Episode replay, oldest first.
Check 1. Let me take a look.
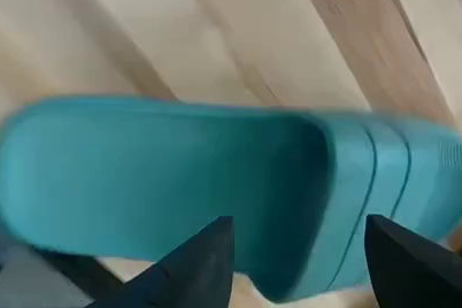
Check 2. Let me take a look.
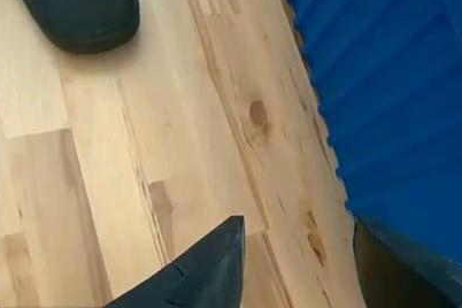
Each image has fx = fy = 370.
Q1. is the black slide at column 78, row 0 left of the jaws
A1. Yes

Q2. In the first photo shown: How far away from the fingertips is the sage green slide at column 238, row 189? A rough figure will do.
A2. 10 cm

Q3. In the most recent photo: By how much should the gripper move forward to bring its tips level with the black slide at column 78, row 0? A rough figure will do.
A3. 22 cm

